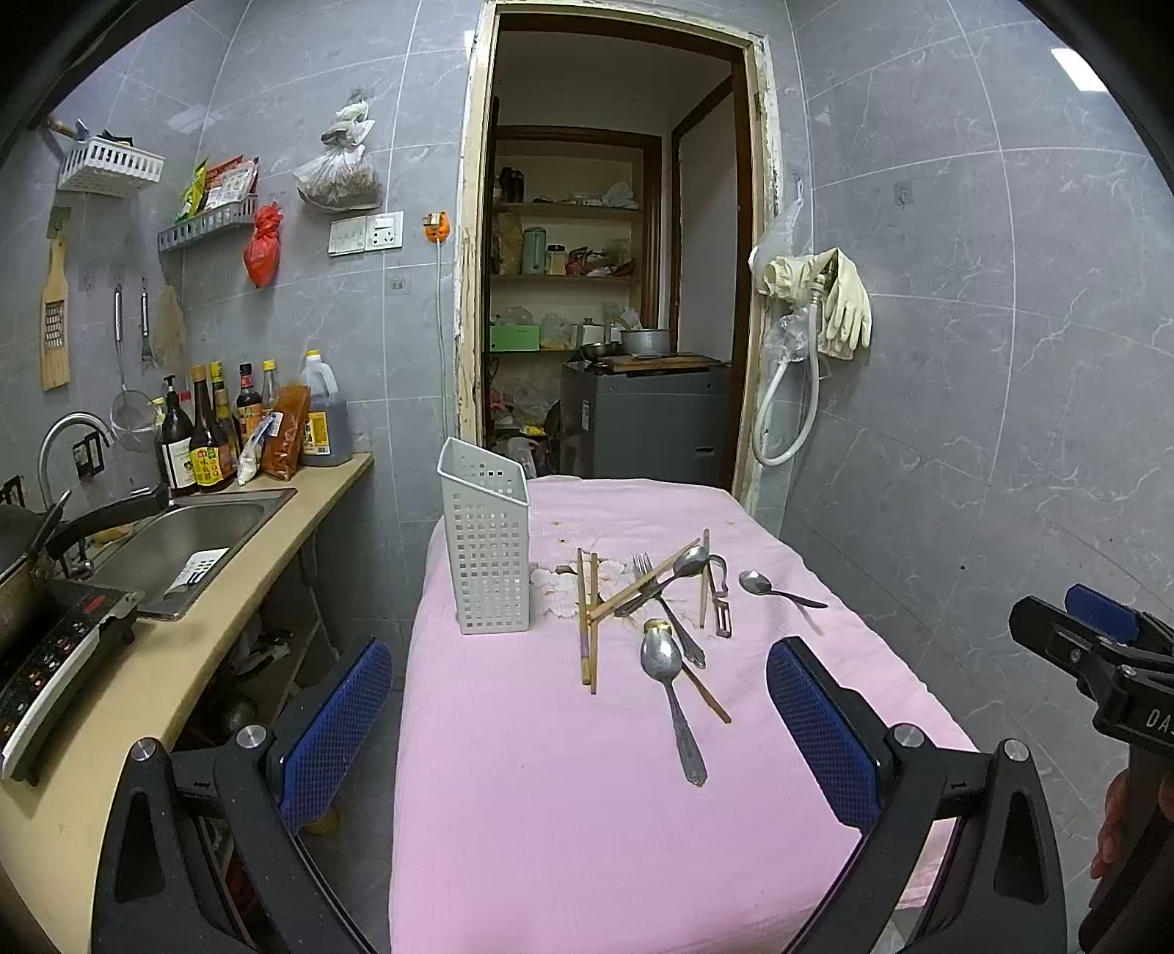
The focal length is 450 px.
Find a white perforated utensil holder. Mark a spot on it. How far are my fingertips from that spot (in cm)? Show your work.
Where the fingertips would meet: pixel (579, 629), depth ≈ 13.1 cm
White perforated utensil holder: pixel (486, 498), depth ≈ 36.9 cm
Forward = object depth − fingertip depth = 36.9 − 13.1 = 23.8 cm
Right of the fingertips ≈ -7.7 cm
Down from the fingertips ≈ -4.5 cm
Distance = √(forward² + right² + down²) = √(23.8² + (-7.7)² + (-4.5)²) = 25.4 cm
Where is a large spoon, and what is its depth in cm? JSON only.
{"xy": [662, 664], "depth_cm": 37.7}
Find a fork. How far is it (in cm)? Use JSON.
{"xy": [642, 564], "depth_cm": 55.8}
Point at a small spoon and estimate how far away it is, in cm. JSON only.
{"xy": [752, 581], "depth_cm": 51.3}
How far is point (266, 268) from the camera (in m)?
0.694
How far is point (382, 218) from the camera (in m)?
0.752
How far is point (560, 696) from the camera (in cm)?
35.6
